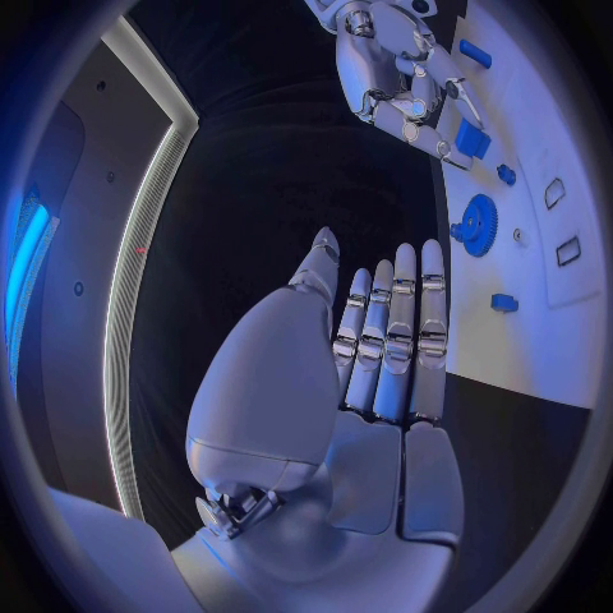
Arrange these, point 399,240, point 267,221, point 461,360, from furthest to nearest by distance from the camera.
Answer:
point 267,221
point 399,240
point 461,360

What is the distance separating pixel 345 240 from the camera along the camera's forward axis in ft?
1.649

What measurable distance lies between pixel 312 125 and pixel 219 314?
2.410 feet

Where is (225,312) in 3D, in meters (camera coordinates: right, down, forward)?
(-0.307, 0.015, 0.592)

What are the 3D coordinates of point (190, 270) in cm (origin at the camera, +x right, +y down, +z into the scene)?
(-52.7, -13.2, 66.2)

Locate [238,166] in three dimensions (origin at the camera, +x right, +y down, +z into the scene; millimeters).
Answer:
(-328, -515, 661)

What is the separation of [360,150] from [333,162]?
0.111 metres

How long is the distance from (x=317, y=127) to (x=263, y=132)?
0.268 m

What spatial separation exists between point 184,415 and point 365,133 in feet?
4.015

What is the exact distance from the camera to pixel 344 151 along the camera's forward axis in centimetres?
54.1

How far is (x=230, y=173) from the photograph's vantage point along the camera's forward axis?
0.668 meters

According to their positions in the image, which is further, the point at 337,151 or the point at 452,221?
the point at 337,151

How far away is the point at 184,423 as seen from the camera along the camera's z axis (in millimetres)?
608

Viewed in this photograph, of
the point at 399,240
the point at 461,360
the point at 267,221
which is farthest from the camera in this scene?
the point at 267,221

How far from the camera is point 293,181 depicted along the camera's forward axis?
1.889 feet

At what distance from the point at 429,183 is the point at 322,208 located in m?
0.404

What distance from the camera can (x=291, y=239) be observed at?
0.551 m

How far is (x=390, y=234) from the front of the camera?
46.6 cm

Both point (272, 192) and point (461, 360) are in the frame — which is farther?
point (272, 192)

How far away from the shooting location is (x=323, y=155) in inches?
22.03

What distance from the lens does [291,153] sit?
59.6cm

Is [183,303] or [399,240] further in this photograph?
[183,303]

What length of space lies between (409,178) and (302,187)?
0.374 meters
